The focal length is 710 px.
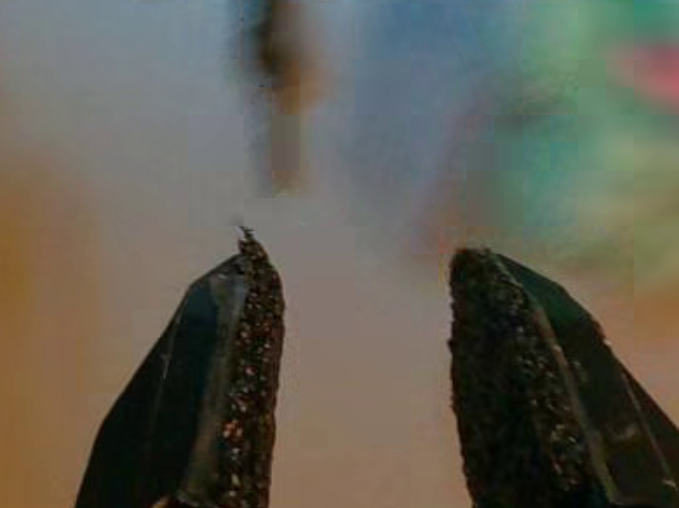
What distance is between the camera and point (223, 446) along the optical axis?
0.07m

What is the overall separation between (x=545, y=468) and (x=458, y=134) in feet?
0.35

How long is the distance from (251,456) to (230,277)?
0.088 ft

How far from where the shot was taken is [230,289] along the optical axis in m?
0.09

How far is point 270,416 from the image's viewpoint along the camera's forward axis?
0.09 m

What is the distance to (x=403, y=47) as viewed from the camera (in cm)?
16.9

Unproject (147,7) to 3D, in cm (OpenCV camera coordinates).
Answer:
(-5.7, -7.3, 20.1)

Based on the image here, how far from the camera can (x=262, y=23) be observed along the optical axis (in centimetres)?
18.6

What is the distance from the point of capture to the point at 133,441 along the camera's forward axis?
0.242 ft

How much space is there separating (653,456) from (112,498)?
5.4cm

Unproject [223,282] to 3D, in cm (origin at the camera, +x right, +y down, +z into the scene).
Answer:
(-1.5, 0.4, 9.4)

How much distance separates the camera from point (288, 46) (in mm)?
186

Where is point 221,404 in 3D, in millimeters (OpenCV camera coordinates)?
(-13, 16, 78)

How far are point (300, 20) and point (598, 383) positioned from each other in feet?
0.43

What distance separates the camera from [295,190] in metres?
0.21

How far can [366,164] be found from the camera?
0.626 feet

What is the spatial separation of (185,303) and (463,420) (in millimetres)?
44

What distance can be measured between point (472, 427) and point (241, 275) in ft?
0.13

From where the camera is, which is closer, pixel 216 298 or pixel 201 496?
pixel 201 496
